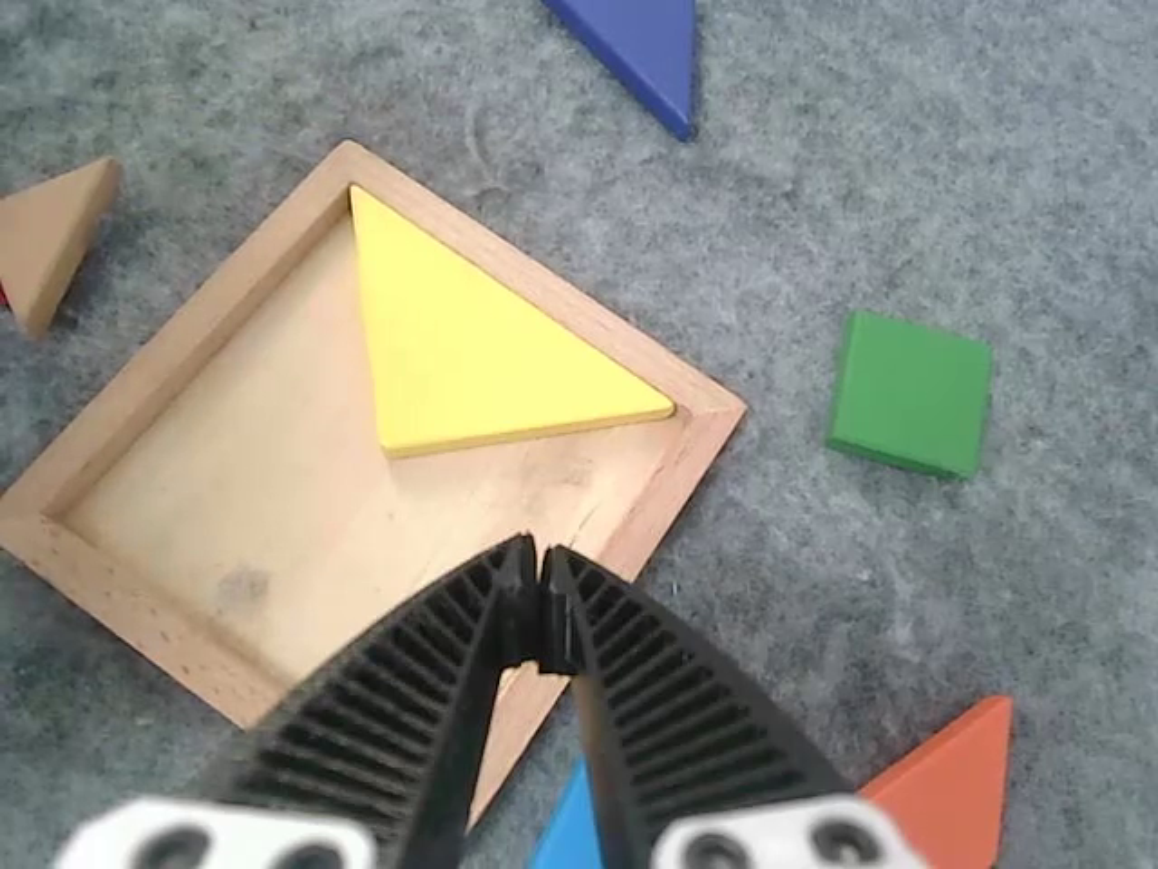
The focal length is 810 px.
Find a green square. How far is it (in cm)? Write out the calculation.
Position in the image: (909, 391)
Edges: (836, 379), (986, 413)
Size in pixels = √((986 - 836)² + (413 - 379)²) = 154 px
Actual size ≈ 3.8 cm
Distance from the camera = focal length × actual size / size in pixels = 810 × 3.8 / 154 = 20.0 cm
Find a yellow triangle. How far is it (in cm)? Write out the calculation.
Position in the image: (462, 353)
Edges: (408, 456), (516, 295)
Size in pixels = √((516 - 408)² + (456 - 295)²) = 194 px
Actual size ≈ 4.7 cm
Distance from the camera = focal length × actual size / size in pixels = 810 × 4.7 / 194 = 19.6 cm
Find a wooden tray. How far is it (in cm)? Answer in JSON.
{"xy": [256, 471], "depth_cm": 18.8}
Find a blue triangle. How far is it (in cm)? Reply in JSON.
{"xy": [637, 44], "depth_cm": 22.5}
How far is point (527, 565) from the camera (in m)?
0.125
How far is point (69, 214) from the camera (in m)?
0.193
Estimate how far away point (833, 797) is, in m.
0.080
